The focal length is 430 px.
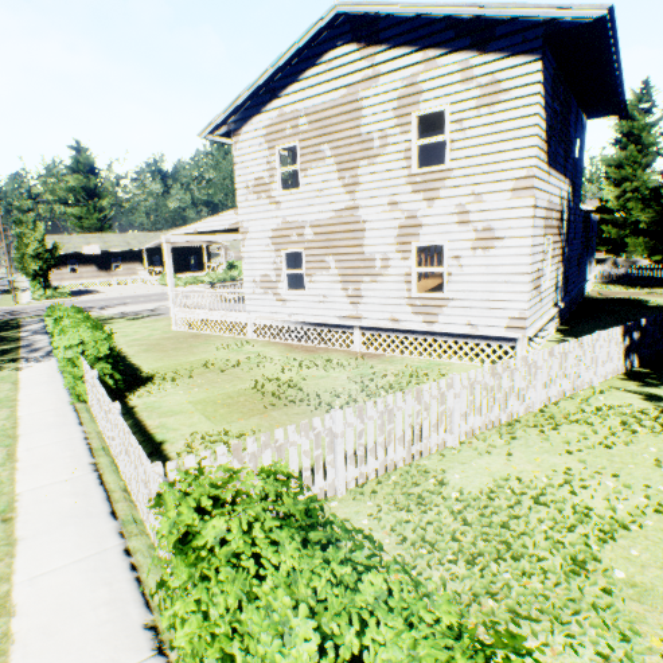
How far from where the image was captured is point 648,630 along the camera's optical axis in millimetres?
4082

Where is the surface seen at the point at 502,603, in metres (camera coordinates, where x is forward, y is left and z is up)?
(4.36, -1.67, -2.69)

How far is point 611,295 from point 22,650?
2880cm

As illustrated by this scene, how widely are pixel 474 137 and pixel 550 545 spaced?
9.88 meters

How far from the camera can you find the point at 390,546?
5.16 meters

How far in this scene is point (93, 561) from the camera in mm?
4760

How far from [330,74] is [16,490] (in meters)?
13.4

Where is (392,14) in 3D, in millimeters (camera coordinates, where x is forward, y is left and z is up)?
(11621, -1544, 8328)

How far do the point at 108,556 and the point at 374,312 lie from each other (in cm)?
1053

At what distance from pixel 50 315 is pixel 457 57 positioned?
14576 millimetres

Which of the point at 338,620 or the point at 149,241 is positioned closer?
the point at 338,620

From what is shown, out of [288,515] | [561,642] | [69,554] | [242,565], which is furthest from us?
[69,554]

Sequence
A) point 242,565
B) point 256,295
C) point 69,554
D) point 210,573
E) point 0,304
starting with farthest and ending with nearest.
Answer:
point 0,304 > point 256,295 > point 69,554 > point 242,565 > point 210,573

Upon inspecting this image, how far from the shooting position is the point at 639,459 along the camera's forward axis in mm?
7148

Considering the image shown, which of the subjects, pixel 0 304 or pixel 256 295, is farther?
pixel 0 304

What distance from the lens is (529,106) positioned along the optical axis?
35.3 feet

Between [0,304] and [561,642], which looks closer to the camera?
[561,642]

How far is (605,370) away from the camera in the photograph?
1072 centimetres

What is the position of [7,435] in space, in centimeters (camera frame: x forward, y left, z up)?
(830, 668, -213)

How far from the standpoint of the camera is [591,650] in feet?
12.7

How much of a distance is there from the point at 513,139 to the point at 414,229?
3.20 metres

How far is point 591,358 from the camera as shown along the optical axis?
10182mm

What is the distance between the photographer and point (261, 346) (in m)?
16.0
